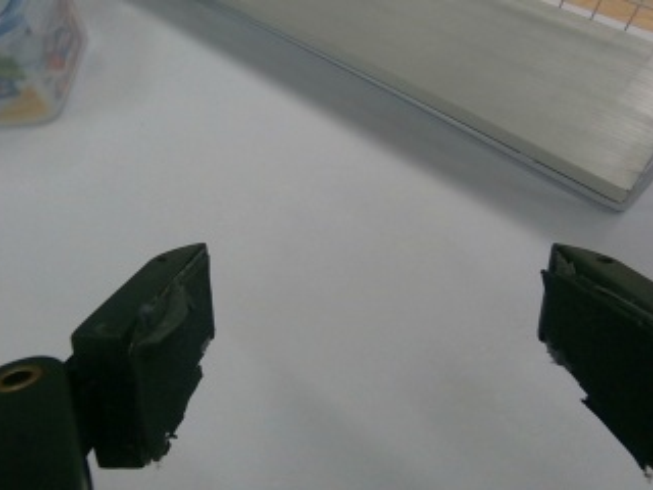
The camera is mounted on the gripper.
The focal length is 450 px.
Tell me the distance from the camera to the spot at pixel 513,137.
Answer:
0.255 metres.
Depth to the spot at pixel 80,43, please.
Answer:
0.331 metres.
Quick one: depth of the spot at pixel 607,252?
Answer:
0.226 metres.
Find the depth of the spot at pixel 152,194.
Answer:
0.254 metres.
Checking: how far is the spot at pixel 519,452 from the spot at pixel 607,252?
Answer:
0.117 metres.
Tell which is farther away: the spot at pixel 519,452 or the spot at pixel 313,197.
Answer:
The spot at pixel 313,197.
